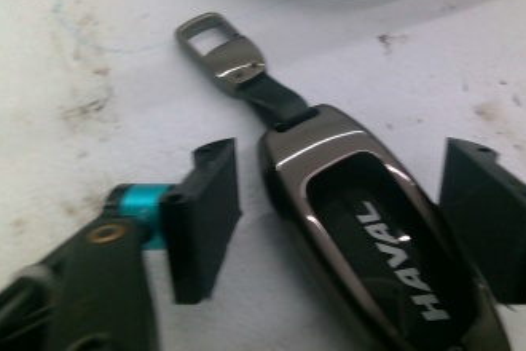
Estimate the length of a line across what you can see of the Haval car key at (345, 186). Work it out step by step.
Physical size ≈ 3.8 cm
Opposite edges: (287, 225), (393, 155)
Size in pixels = √((393 - 287)² + (225 - 155)²) = 127 px
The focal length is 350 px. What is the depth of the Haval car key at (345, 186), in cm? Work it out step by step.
Distance from the camera = focal length · physical size / size in pixels = 350 · 3.8 / 127 = 10.5 cm
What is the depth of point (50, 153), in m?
0.117
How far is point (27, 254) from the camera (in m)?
0.102
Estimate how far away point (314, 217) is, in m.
0.094
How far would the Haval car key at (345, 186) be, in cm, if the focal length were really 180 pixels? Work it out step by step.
Distance from the camera = focal length · physical size / size in pixels = 180 · 3.8 / 127 = 5.4 cm
